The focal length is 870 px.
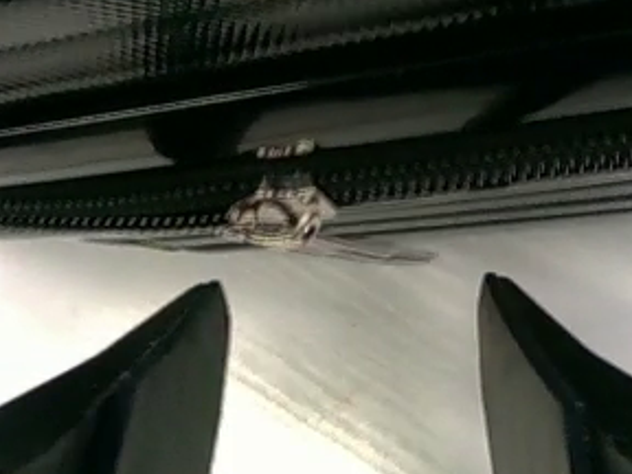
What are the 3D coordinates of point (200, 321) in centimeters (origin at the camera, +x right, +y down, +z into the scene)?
(-1.6, 1.2, 12.8)

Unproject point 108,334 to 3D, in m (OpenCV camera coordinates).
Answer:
(-0.057, 0.026, 0.250)

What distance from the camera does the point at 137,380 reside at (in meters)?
0.102

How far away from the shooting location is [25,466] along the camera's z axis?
77mm

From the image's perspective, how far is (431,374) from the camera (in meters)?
0.214

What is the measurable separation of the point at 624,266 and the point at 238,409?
10.4 cm

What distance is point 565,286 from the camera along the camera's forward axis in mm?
206

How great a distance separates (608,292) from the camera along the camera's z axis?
0.202m

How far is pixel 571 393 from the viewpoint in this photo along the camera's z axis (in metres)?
0.093

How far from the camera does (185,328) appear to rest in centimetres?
12.2

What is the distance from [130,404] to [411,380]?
129mm

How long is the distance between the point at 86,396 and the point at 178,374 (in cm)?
1.9

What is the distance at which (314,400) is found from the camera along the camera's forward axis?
0.224 meters

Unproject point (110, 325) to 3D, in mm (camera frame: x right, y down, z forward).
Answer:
(-56, 24, 250)

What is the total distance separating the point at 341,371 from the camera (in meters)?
0.223
